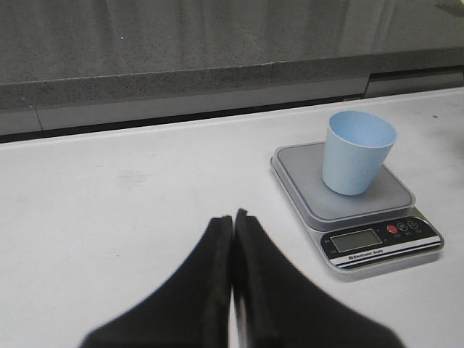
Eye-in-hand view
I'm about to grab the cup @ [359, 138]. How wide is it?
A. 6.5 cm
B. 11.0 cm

A. 6.5 cm

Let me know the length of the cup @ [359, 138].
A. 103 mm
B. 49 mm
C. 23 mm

A. 103 mm

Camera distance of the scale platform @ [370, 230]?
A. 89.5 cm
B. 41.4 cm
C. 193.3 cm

B. 41.4 cm

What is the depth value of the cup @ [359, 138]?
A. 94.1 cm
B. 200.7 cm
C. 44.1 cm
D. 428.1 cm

C. 44.1 cm

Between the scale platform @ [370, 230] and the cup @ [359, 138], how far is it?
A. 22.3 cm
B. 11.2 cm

B. 11.2 cm

